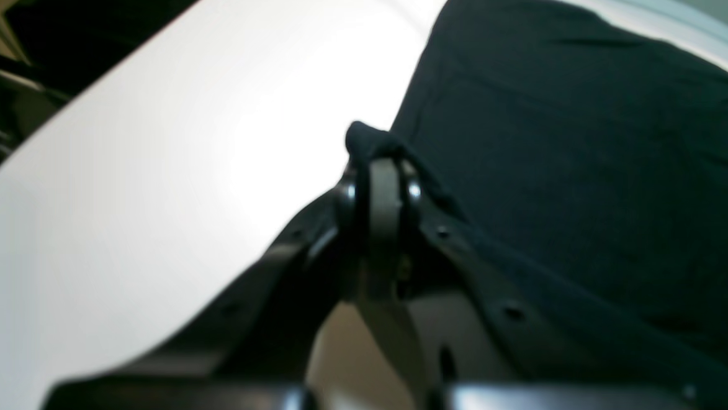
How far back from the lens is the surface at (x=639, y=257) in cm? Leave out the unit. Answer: 23.0
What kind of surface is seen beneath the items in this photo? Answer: A smooth white surface
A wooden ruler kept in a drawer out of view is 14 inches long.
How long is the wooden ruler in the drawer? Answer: The wooden ruler is 14 inches long.
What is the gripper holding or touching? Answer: The gripper is pinching a piece of dark cloth.
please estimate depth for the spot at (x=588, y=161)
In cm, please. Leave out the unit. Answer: 26.8
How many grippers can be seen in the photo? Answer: One gripper
